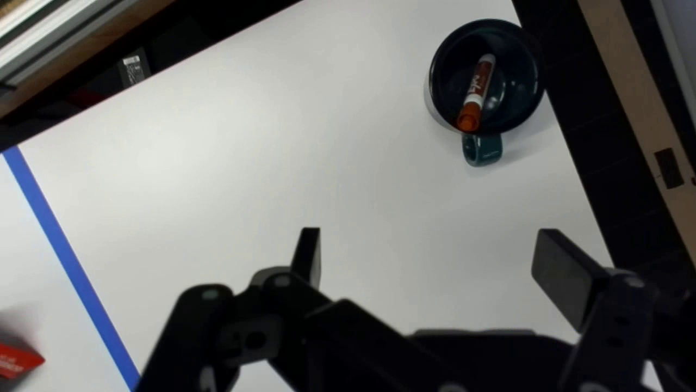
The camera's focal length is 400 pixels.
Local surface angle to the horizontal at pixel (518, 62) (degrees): 87
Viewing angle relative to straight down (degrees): 10
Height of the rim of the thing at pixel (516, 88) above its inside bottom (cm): 8.3
